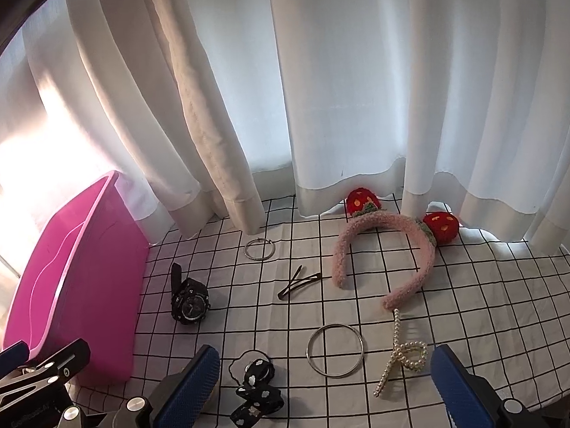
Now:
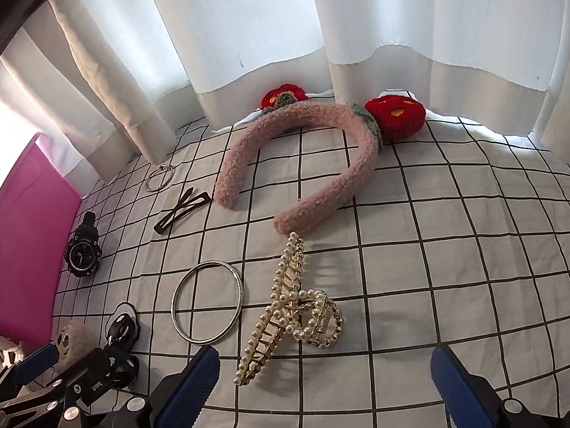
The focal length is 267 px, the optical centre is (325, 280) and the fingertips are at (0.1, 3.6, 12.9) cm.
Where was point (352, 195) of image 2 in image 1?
[422, 285]
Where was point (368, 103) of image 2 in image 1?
[425, 218]
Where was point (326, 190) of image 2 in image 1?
[412, 283]
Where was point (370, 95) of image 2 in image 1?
[425, 210]
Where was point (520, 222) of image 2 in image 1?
[512, 296]
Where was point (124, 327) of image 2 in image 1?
[265, 369]
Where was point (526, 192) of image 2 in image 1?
[516, 276]
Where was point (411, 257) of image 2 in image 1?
[456, 322]
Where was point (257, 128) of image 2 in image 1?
[352, 227]
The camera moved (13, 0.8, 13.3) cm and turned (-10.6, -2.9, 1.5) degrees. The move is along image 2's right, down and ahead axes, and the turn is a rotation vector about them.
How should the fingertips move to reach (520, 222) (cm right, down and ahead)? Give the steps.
Match in image 1: (512, 296)
Lens distortion: too large to triangulate
Estimated depth ≈ 18.2 cm
Right of the camera ≈ 17.0 cm
Down from the camera ≈ -5.0 cm
Offset = (right, down, depth) - fingertips = (17.0, -5.0, 18.2) - (0.1, 3.6, 12.9) = (16.9, -8.6, 5.3) cm
Would the fingertips close on that exact spot? no
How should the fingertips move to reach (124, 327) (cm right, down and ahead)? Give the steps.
Match in image 1: (265, 369)
Lens distortion: too large to triangulate
Estimated depth ≈ 18.8 cm
Right of the camera ≈ -18.2 cm
Down from the camera ≈ 4.3 cm
Offset = (right, down, depth) - fingertips = (-18.2, 4.3, 18.8) - (0.1, 3.6, 12.9) = (-18.3, 0.7, 5.9) cm
Would the fingertips close on that exact spot? no
